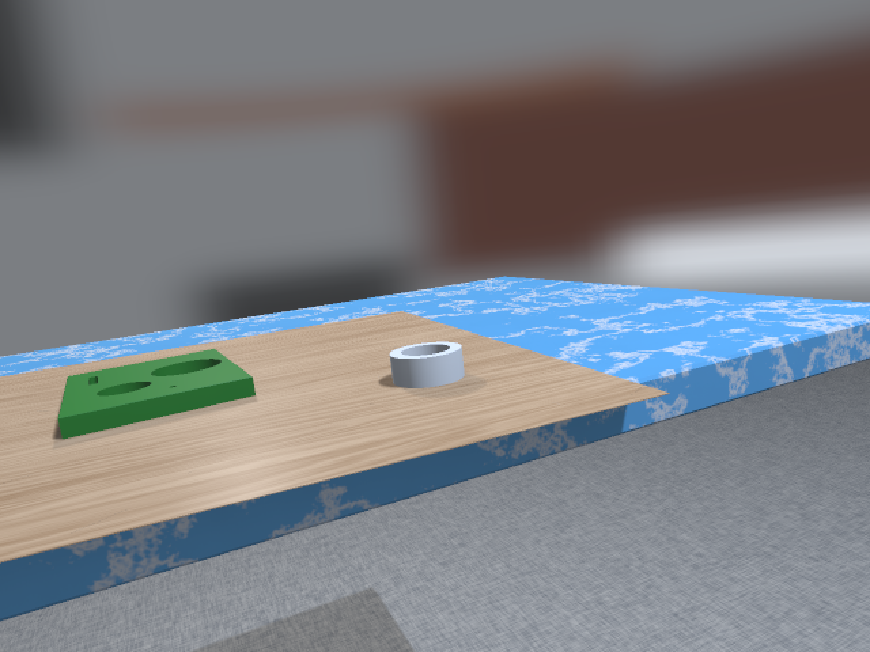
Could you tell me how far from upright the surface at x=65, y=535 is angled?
Approximately 90°

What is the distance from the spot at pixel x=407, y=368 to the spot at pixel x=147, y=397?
Approximately 16 centimetres

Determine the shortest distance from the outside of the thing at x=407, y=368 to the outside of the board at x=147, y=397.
Approximately 9 centimetres

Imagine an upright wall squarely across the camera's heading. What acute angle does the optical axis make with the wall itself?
Approximately 80°

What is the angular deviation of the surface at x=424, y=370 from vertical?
Approximately 0°

